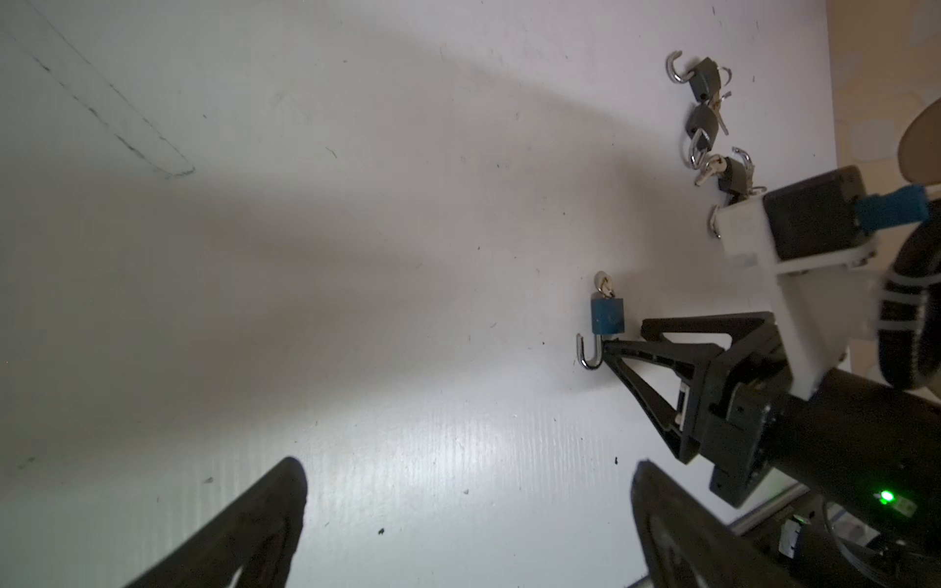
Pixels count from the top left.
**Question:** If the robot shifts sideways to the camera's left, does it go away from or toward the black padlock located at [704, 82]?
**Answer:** away from

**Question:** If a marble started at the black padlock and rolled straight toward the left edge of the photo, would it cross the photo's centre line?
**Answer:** yes

